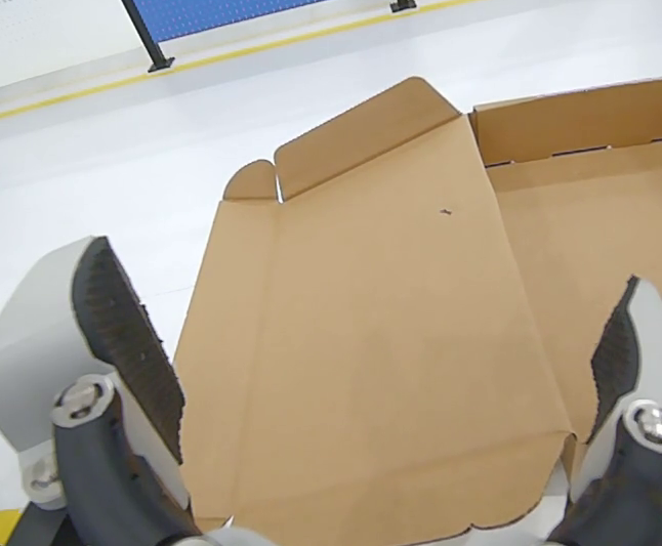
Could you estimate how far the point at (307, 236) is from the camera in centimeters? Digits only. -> 44.2
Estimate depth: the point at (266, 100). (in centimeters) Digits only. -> 221.3
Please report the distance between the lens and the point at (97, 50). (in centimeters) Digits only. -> 287.1
